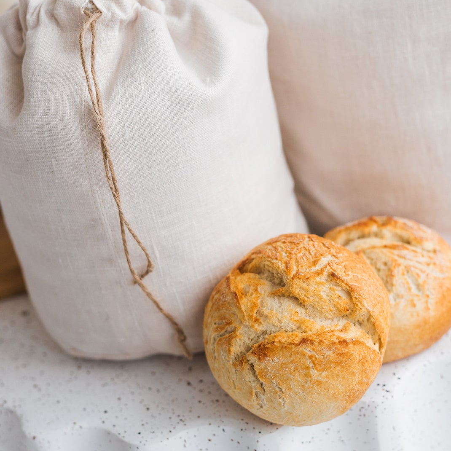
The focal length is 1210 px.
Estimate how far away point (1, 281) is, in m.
0.734
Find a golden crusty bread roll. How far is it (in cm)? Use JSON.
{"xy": [298, 330], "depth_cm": 55.4}
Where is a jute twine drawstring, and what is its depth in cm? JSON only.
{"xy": [111, 171], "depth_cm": 55.9}
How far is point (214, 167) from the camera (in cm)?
58.6
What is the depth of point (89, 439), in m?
0.610
